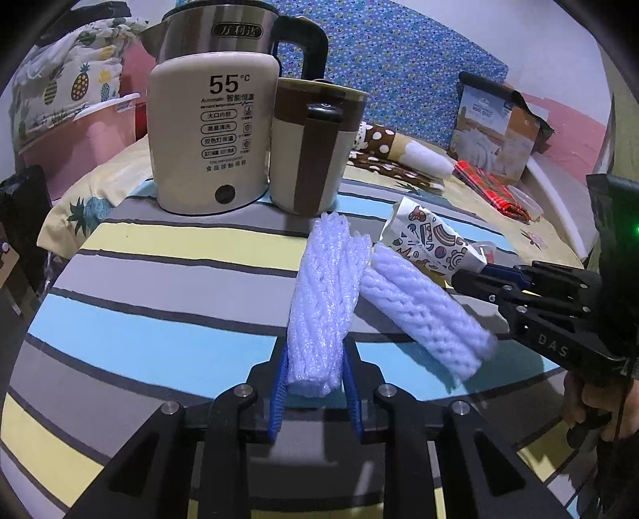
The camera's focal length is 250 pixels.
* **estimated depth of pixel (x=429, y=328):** 13.5 cm.
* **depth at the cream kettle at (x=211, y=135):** 16.9 cm.
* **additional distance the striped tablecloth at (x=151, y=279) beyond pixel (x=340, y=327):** 4.7 cm.
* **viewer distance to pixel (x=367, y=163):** 60.6 cm.
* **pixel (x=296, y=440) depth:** 10.5 cm.
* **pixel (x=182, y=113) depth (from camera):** 14.5 cm.
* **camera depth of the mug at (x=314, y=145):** 15.8 cm.
